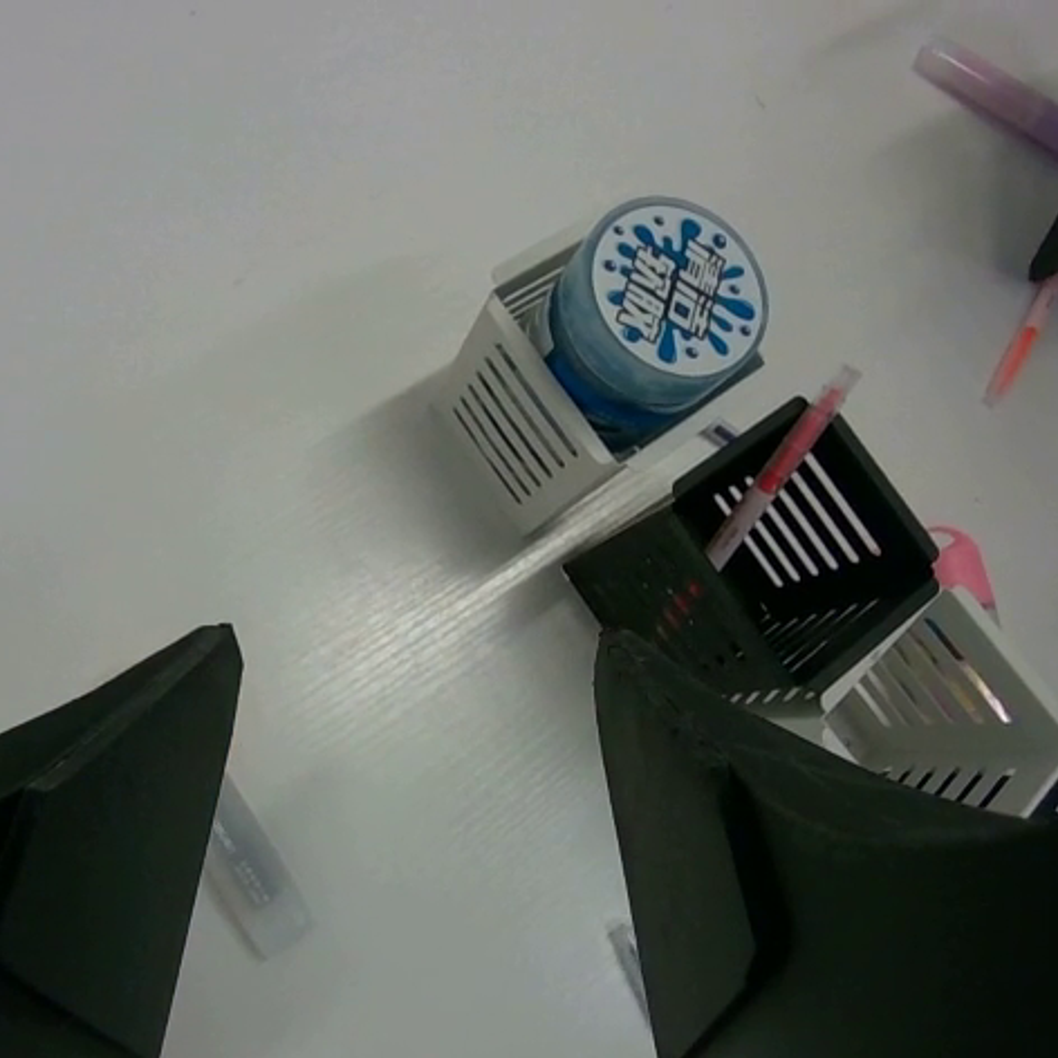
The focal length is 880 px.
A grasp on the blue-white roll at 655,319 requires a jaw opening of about 74 millimeters.
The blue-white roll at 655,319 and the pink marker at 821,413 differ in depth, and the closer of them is the blue-white roll.
